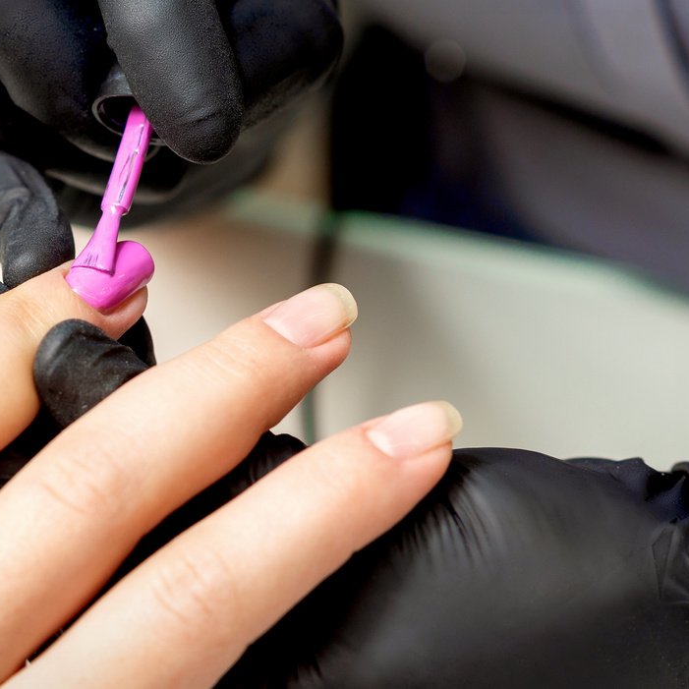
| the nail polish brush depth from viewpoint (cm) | 18.8 |
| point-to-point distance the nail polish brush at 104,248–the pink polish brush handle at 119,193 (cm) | 1.8 |
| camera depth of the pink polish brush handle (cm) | 20.3 |
